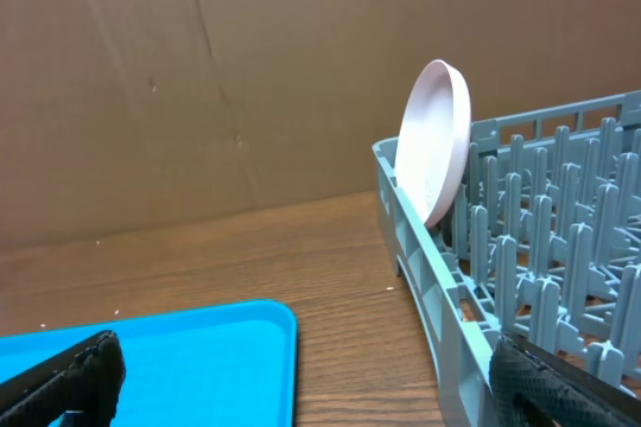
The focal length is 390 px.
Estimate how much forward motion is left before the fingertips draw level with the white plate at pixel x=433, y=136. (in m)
0.363m
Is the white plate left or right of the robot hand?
Right
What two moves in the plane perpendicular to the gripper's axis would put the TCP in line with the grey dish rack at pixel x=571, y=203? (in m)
Right by 0.263m, down by 0.079m
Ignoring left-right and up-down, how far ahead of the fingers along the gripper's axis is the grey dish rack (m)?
0.279m
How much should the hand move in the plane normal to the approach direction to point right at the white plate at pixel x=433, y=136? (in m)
Right by 0.144m, down by 0.032m
